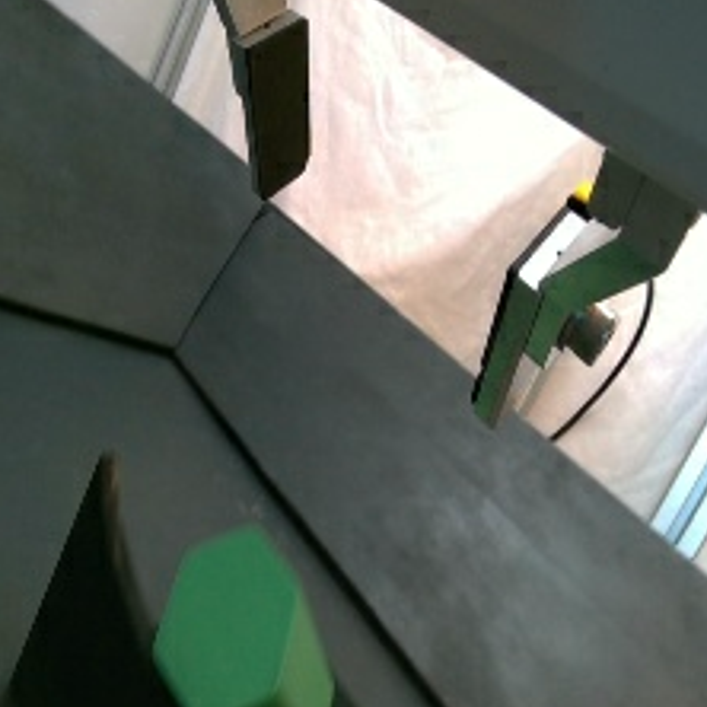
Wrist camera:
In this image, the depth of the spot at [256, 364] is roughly 48.0cm.
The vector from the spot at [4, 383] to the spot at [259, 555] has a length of 24.7cm.
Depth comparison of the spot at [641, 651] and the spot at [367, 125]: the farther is the spot at [367, 125].
